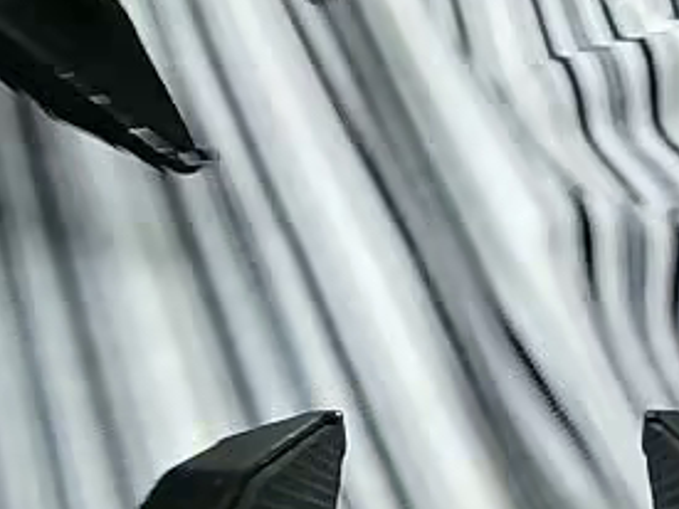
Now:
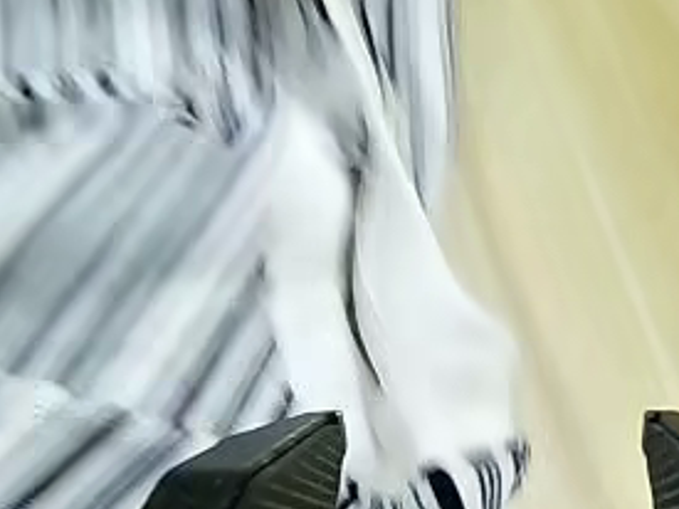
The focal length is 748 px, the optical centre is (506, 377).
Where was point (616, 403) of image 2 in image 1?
out of view
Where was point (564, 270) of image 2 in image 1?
out of view
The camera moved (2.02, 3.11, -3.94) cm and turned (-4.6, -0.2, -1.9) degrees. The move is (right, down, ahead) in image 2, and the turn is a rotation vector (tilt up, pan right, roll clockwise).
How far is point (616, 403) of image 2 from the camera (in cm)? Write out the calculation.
In image 1: out of view, so can't triangulate
Estimated depth ≈ 16.8 cm
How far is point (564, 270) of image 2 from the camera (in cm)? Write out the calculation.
In image 1: out of view, so can't triangulate
Estimated depth ≈ 18.3 cm
